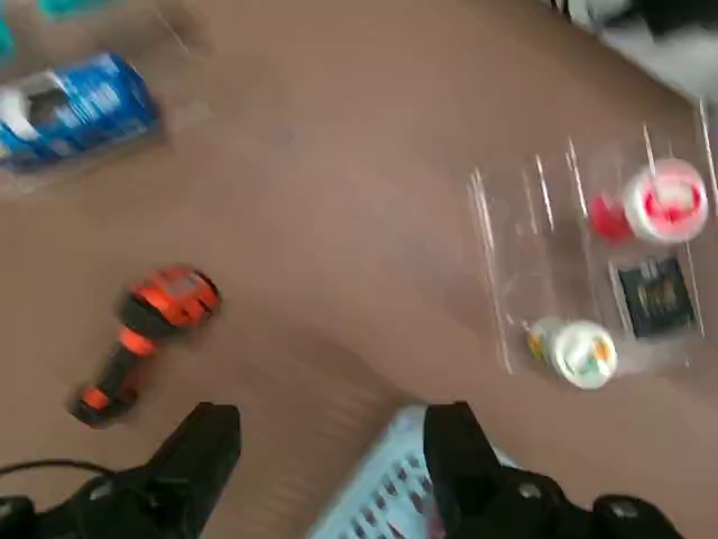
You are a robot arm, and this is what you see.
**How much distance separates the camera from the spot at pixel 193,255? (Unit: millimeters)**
531 mm

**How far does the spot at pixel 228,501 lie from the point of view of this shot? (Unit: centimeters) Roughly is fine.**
53 cm

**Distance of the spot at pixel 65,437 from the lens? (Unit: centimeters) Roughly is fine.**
55 cm

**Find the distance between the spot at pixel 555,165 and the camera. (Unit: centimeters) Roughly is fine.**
50 cm

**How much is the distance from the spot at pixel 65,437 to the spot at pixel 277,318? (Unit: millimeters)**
315 mm

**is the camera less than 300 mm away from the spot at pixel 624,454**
No

